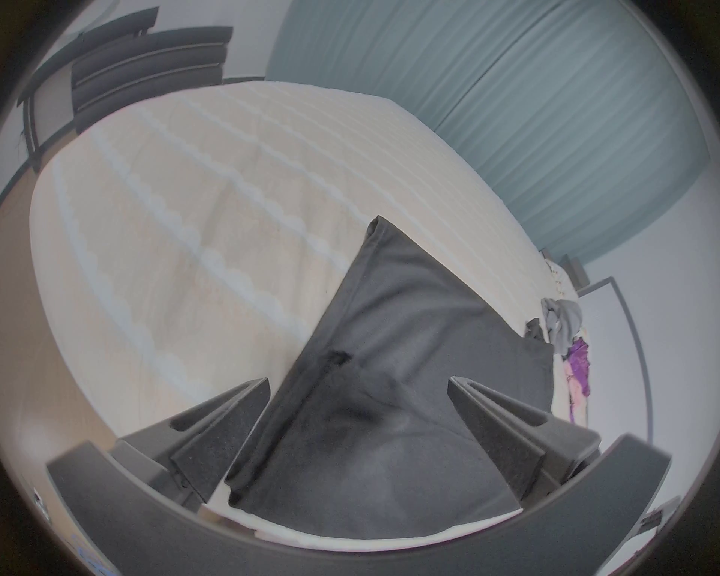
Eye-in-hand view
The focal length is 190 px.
depth of the spot at (416,412)
(Unit: inches) Round it.
=> ~6 inches
am i right that the spot at (434,342) is further from camera than the spot at (493,264)
Answer yes or no.
=> no
Could you tell me how far apart the spot at (340,275) and the spot at (471,170) really are in inches? Round it.
=> ~45 inches
Looking at this photo, what's the depth of the spot at (471,170) in inches? Round it.
=> ~35 inches
